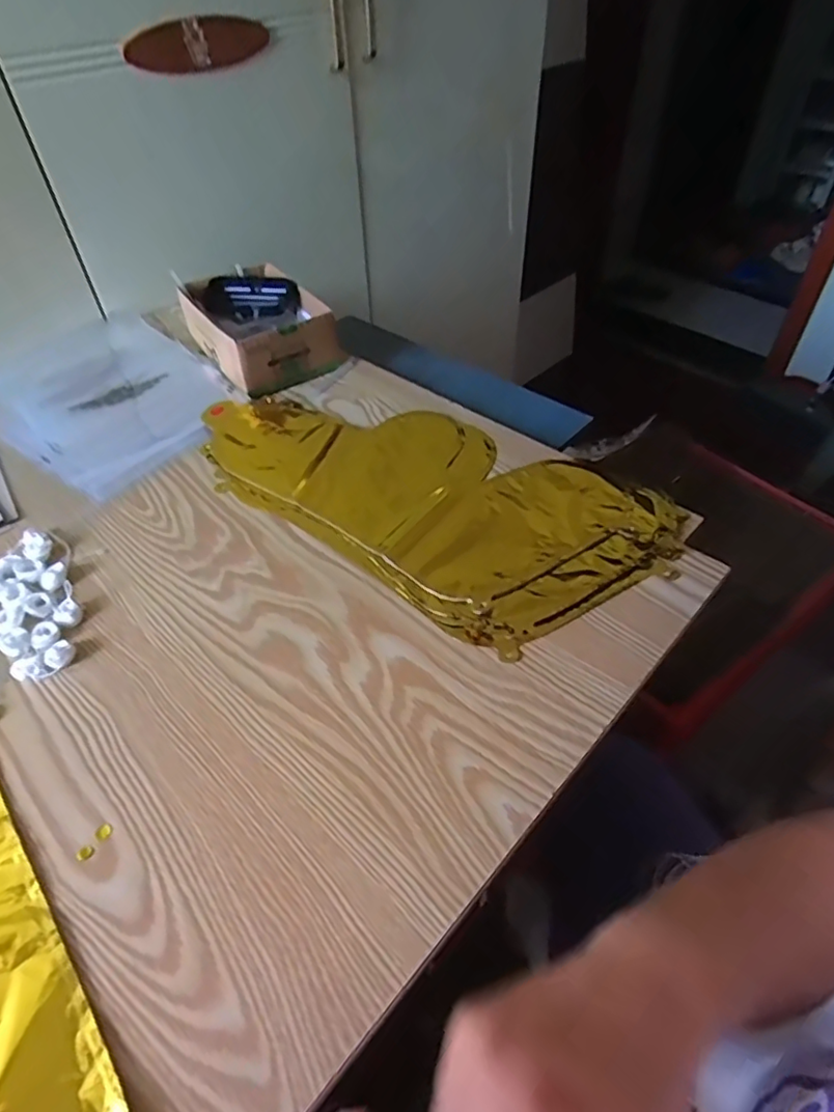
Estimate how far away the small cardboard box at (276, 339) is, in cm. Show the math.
Endpoints: (200, 350), (332, 311)
True size ≈ 16.5 cm
Size in pixels = √((332 − 200)² + (350 − 311)²) = 138 px
Focal length ≈ 610 px
Distance = focal length × true size ÷ size in pixels = 610 × 16.5 ÷ 138 = 72.9 cm
